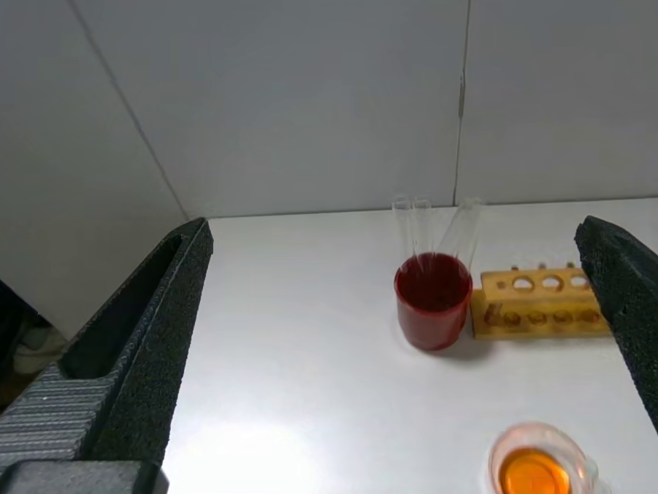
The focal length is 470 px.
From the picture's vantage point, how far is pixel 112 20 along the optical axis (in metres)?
0.521

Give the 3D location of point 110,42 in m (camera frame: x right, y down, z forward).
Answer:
(-0.244, -0.229, 0.542)

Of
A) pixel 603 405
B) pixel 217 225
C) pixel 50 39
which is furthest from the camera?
pixel 217 225

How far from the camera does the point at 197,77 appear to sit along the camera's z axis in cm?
56.3

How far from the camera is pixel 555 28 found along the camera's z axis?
0.475 metres

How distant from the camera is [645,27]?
46.3cm

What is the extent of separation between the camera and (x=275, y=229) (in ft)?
2.323

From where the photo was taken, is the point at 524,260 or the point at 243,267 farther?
the point at 243,267

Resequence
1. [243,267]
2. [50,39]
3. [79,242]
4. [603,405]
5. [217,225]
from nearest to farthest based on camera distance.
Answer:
[603,405]
[50,39]
[243,267]
[217,225]
[79,242]

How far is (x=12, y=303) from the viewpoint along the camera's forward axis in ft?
3.946

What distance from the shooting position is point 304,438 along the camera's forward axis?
1.642 ft

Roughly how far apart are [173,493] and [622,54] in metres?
0.662

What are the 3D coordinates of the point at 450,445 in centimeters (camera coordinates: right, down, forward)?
(12.4, 20.2, 47.1)

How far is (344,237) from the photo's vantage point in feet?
2.209

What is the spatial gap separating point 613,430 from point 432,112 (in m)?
0.399

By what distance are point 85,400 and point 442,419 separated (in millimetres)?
472

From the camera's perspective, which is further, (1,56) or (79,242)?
(79,242)

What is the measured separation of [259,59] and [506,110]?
0.295m

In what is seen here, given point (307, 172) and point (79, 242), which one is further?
point (79, 242)

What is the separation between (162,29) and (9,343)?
992mm

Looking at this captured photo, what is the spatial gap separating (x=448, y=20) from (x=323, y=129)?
0.197 metres

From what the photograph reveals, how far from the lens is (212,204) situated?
2.380 ft

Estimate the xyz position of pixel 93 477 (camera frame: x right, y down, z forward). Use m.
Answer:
(-0.030, 0.030, 0.062)
